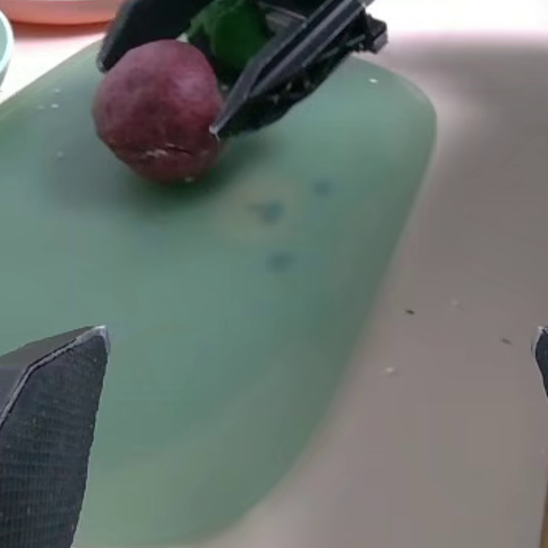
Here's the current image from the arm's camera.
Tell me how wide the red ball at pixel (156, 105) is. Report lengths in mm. 50 mm
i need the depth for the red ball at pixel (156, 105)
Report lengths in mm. 235 mm
